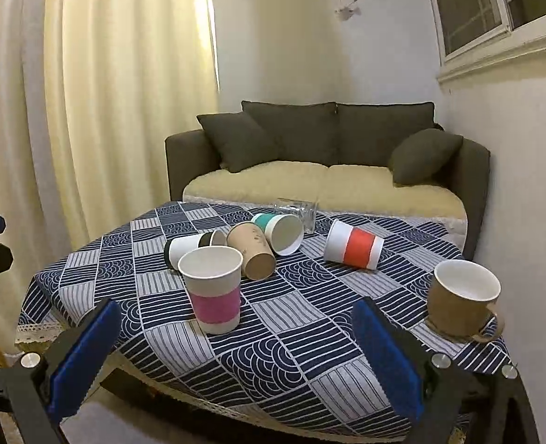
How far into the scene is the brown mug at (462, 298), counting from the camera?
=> Approximately 262 millimetres.
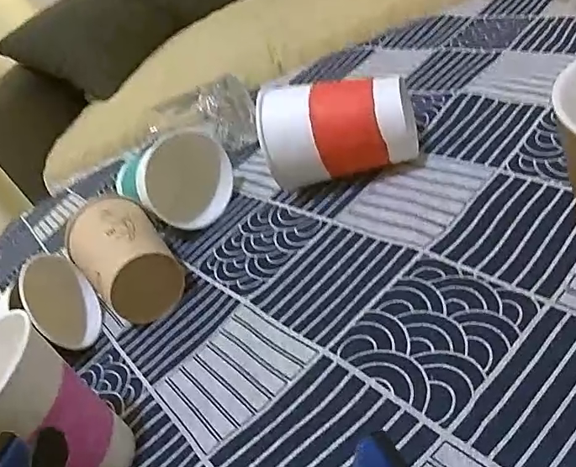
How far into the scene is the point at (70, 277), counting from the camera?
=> Approximately 357 millimetres.
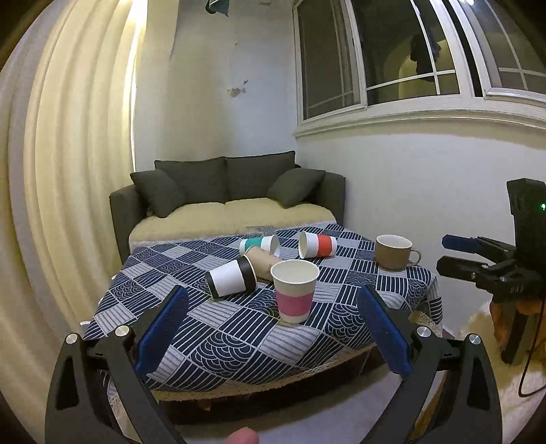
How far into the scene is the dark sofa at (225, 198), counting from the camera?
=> Approximately 1494 millimetres.
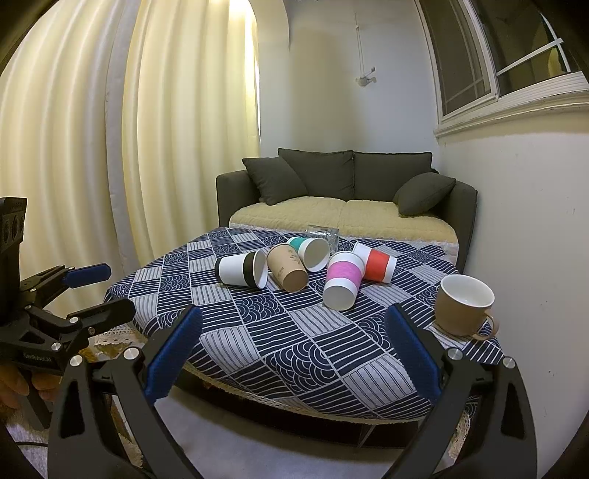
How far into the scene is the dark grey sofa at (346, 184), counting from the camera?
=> Approximately 1419 millimetres.
